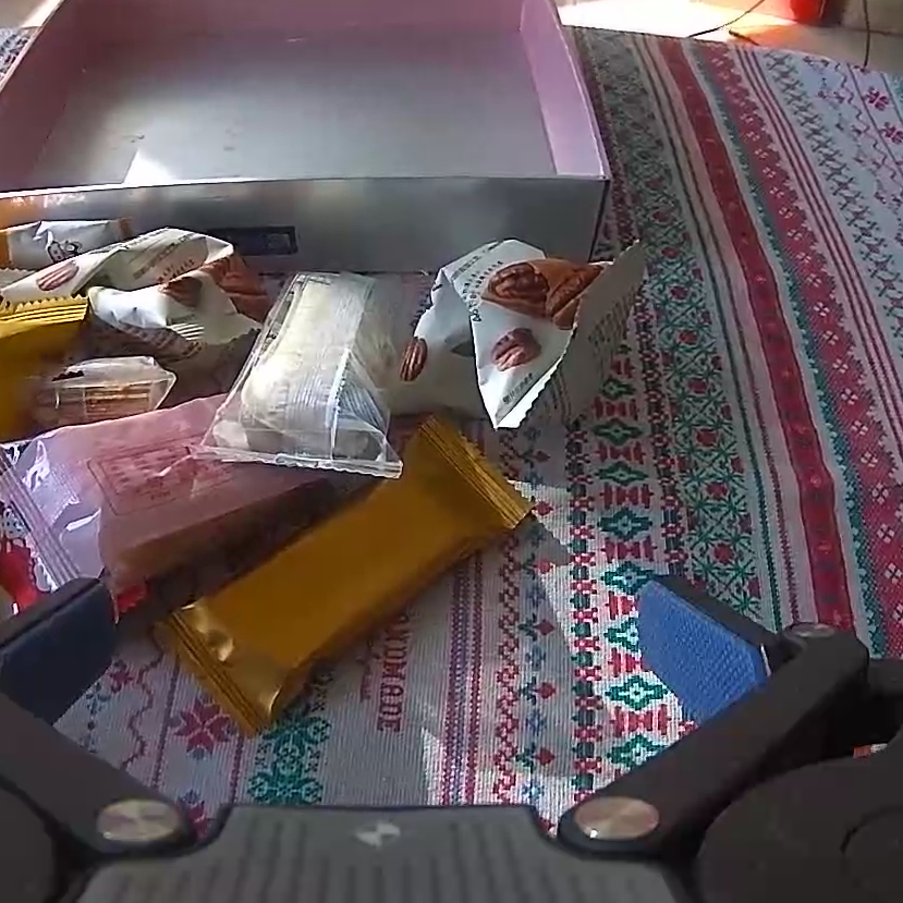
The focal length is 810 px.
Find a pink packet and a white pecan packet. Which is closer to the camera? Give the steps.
Pink packet: at (124, 498), depth ≈ 18.4 cm
White pecan packet: at (519, 330), depth ≈ 22.4 cm
Depths: 18.4 < 22.4
Closer: pink packet
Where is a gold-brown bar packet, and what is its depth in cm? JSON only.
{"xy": [252, 641], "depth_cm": 20.7}
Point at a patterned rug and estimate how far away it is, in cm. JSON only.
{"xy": [832, 424], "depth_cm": 25.6}
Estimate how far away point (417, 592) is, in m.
0.220
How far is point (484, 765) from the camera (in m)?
0.195
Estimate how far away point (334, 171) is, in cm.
33.5
